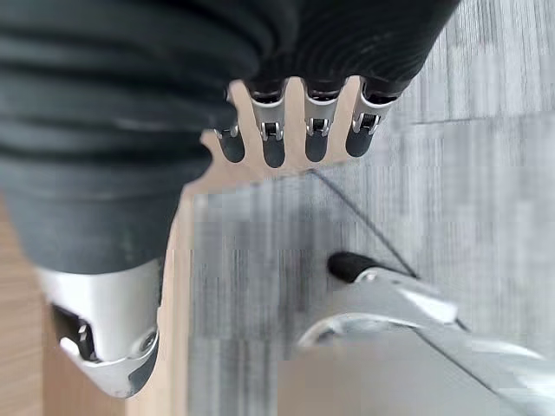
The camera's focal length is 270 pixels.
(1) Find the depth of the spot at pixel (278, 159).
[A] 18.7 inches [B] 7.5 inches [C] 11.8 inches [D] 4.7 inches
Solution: B
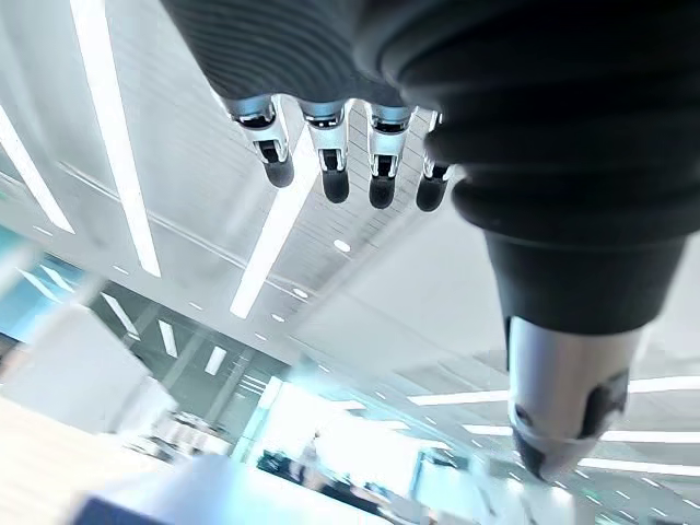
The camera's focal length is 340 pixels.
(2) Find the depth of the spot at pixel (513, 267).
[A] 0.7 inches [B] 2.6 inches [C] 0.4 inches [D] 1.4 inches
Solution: B
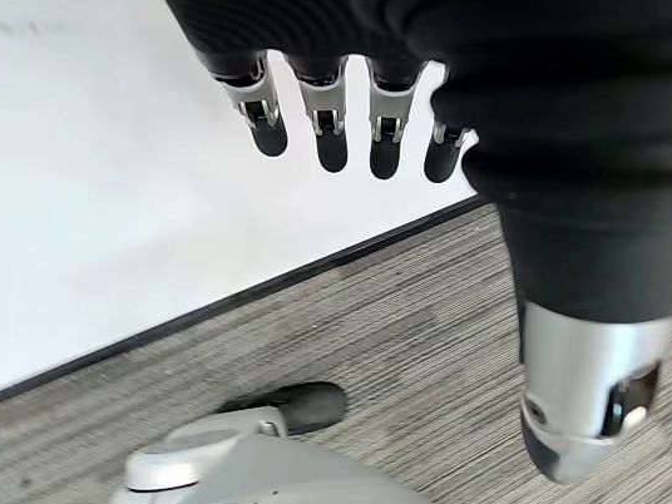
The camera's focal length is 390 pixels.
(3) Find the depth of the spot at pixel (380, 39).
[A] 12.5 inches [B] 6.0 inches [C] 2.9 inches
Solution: C
